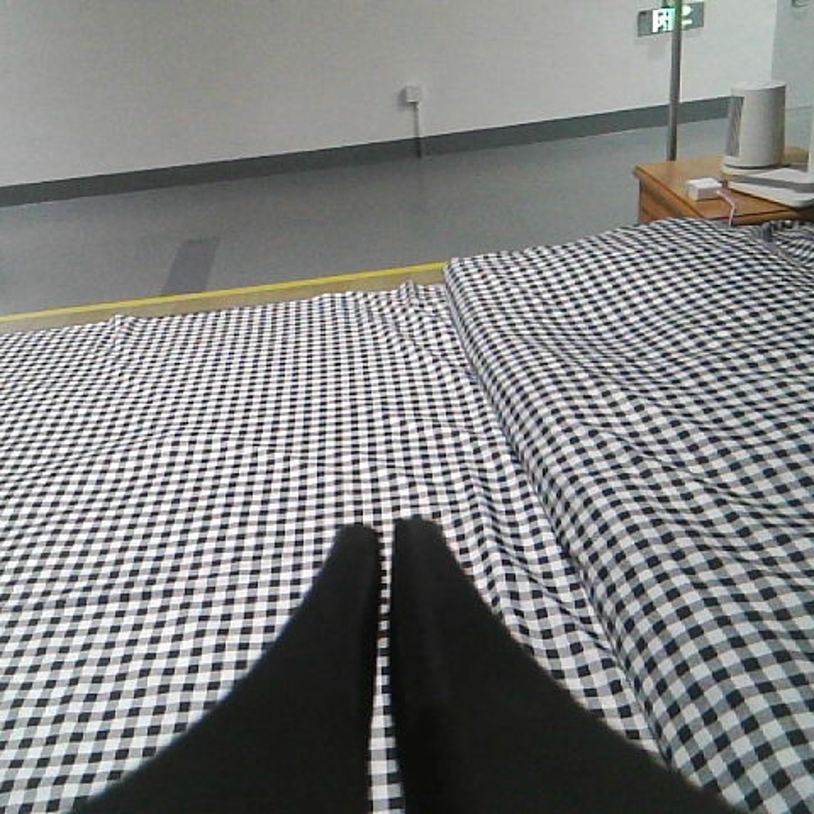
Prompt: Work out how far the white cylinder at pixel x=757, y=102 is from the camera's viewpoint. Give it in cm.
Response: 182.7 cm

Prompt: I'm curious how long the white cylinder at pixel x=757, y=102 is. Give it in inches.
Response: 7.0 in

